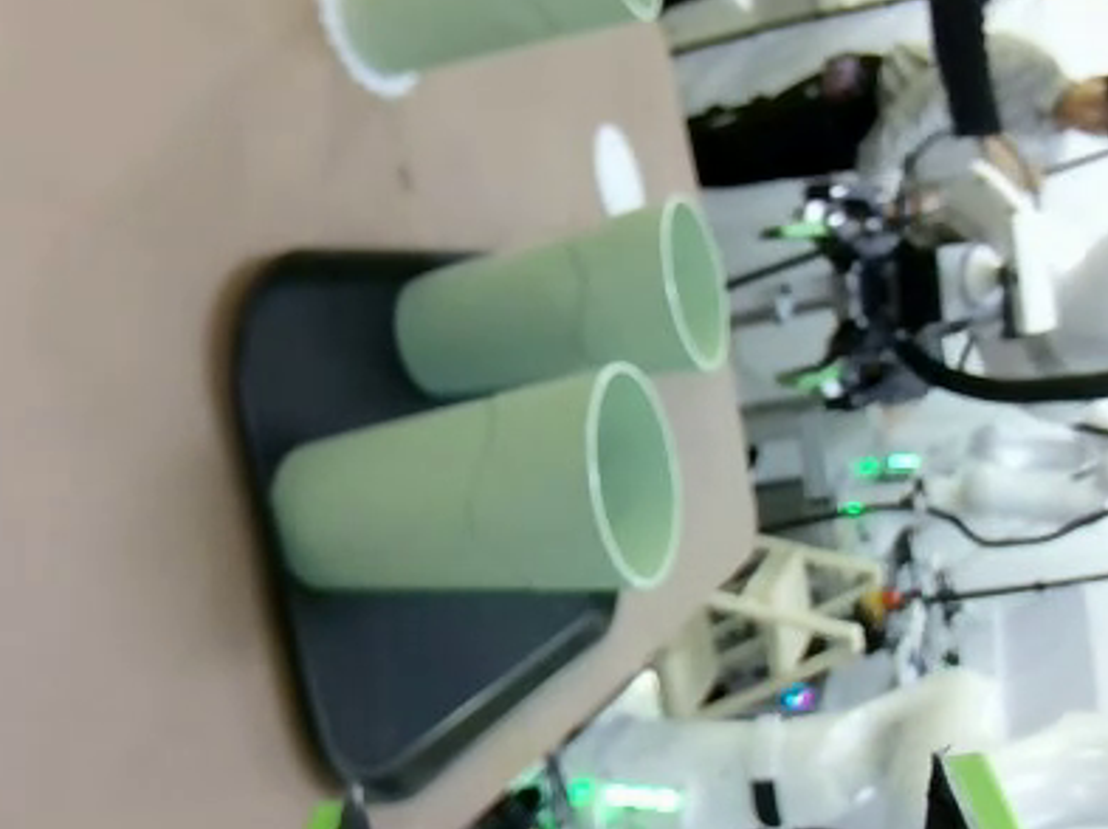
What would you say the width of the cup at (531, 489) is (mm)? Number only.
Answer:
72
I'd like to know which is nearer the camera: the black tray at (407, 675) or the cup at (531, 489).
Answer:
cup
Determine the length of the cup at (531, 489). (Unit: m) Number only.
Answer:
0.171
